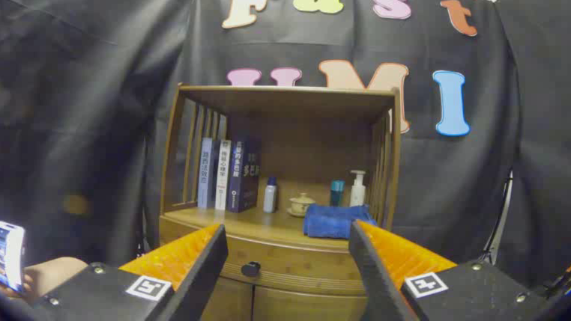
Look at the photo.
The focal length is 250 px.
What depth does the camera see the dark knob located at (251, 268) at?
a: 1125 millimetres
b: 517 millimetres
c: 2450 millimetres

b

What depth does the camera see point (142, 65) at?
a: 3963 millimetres
b: 2355 millimetres
c: 832 millimetres
d: 1400 millimetres

c

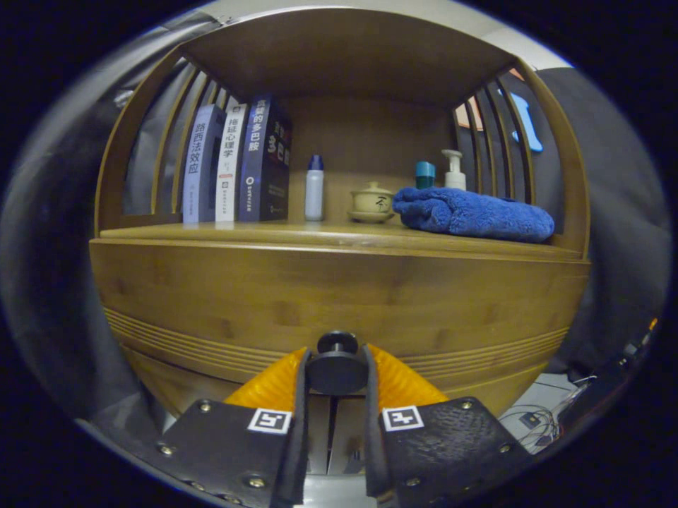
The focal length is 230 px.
What depth does the camera see point (286, 263) at?
a: 83 millimetres
b: 264 millimetres
c: 148 millimetres

c

What depth does the camera see the bench located at (278, 232) at?
a: 111 millimetres
b: 157 millimetres

b

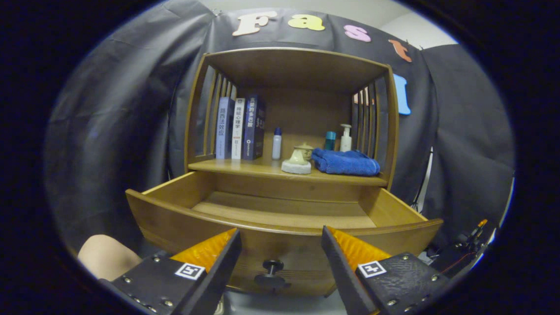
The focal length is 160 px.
What depth does the camera see the brown cabinet located at (292, 64) at?
a: 472 millimetres
b: 669 millimetres
c: 333 millimetres

a

What depth does the camera see point (224, 116) at?
a: 554 millimetres
b: 1158 millimetres
c: 2419 millimetres

a

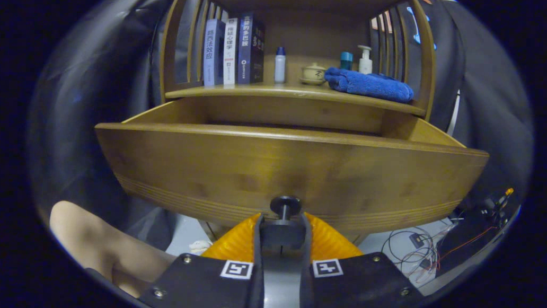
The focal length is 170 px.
What depth does the camera see point (355, 59) at?
a: 512 millimetres
b: 2254 millimetres
c: 1074 millimetres
d: 4728 millimetres

a

What depth does the camera see the pump bottle located at (364, 60) at?
a: 442 millimetres
b: 316 millimetres
c: 620 millimetres
d: 225 millimetres

a

